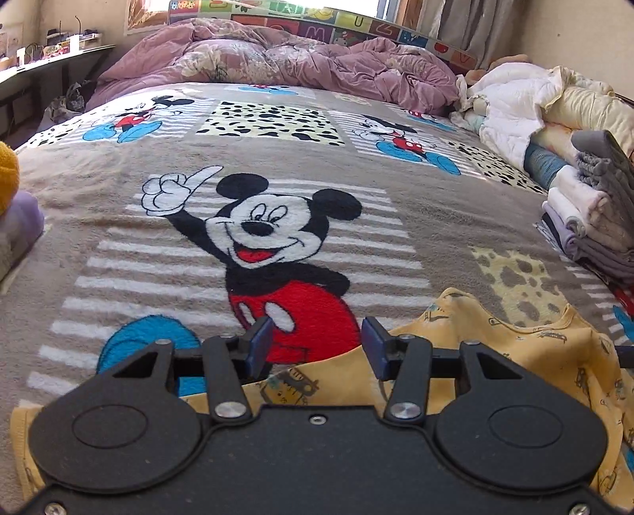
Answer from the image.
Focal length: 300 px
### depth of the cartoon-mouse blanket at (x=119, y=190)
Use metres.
0.279

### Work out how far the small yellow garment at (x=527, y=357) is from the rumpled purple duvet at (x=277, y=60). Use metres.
1.235

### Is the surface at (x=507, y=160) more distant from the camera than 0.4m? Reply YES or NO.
YES.

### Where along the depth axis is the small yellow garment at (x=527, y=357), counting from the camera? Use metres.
0.170

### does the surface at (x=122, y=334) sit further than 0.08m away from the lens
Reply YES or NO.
YES.

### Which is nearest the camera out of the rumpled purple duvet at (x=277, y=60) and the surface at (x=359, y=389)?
surface at (x=359, y=389)

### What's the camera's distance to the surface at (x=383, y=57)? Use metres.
1.159

